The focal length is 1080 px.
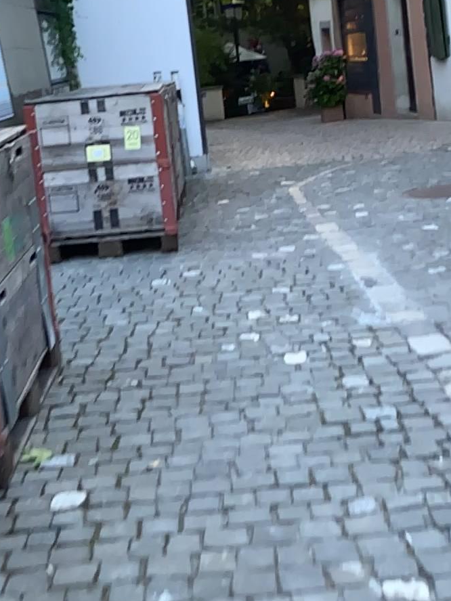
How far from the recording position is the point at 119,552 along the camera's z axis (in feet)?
8.90

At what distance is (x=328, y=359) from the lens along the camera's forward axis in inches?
159

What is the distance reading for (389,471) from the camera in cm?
303

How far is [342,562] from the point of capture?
2.56m

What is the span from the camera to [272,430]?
3403 millimetres

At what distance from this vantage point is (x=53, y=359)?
4.26 meters

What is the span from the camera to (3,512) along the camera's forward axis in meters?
2.98

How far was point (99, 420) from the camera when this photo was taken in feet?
11.9
